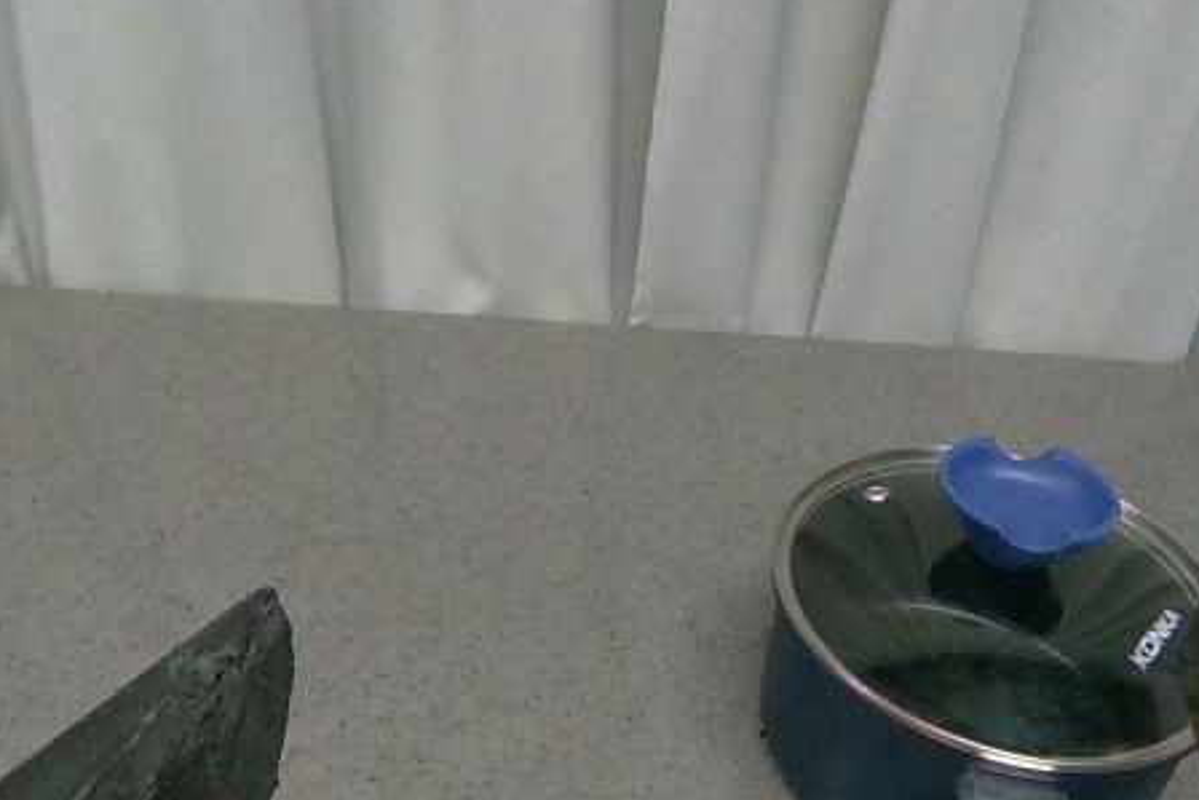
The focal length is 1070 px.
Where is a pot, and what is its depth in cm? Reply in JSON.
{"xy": [972, 718], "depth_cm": 35.3}
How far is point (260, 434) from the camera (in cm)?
59.9
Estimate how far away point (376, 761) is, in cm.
41.6
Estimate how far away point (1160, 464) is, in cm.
63.7
